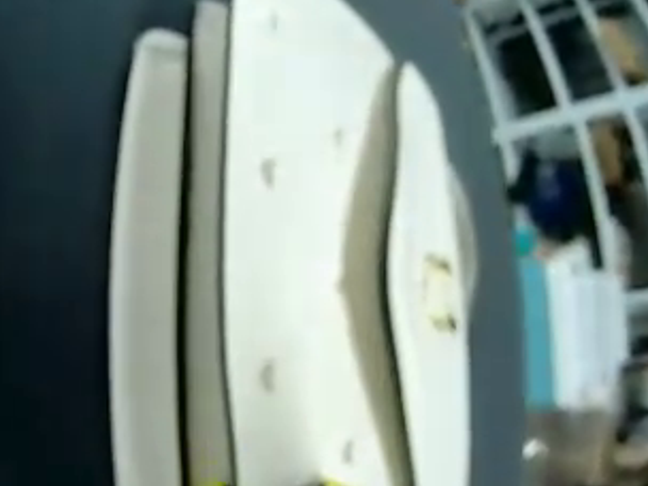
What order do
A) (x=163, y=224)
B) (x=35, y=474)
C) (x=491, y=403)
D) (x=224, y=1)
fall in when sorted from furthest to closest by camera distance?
(x=491, y=403) > (x=224, y=1) > (x=163, y=224) > (x=35, y=474)

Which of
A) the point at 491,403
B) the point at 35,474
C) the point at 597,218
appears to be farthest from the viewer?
the point at 597,218

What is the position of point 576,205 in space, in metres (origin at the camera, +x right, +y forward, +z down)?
(1.685, 2.701, -0.304)

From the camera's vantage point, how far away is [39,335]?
0.344 feet

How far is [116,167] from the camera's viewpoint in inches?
5.33

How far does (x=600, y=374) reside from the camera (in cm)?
137.4

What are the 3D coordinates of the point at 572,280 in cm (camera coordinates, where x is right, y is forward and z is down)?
(90.7, 147.8, 10.2)

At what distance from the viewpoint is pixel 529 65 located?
11.439 feet

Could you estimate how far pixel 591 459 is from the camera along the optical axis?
11.789ft

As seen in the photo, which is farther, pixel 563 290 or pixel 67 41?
pixel 563 290

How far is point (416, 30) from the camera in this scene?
37.2cm

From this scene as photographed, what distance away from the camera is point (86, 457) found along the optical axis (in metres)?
0.106

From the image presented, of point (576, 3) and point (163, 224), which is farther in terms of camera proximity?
point (576, 3)

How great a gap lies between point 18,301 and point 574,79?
3920mm

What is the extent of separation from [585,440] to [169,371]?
4.608 meters

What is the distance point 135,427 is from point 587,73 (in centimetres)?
398.7

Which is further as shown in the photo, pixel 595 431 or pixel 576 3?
pixel 595 431

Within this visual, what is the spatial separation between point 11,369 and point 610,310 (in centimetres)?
172.2

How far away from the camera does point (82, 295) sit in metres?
0.118

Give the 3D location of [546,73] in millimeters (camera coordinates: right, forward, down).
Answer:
(1913, 3380, -1502)

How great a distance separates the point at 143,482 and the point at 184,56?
6.02 inches

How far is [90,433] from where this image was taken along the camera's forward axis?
0.109 metres

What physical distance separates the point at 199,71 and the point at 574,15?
413.4 centimetres
